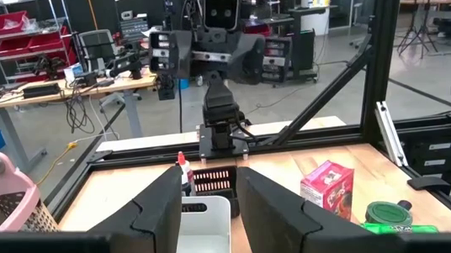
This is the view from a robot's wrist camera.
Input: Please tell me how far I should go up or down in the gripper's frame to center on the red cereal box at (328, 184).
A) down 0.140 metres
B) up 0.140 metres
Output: A)
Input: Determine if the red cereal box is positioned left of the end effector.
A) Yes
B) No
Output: B)
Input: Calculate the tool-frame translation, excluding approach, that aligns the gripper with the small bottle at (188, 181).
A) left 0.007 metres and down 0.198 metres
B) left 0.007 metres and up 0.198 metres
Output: A)
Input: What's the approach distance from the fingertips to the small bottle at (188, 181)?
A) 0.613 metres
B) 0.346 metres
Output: B)
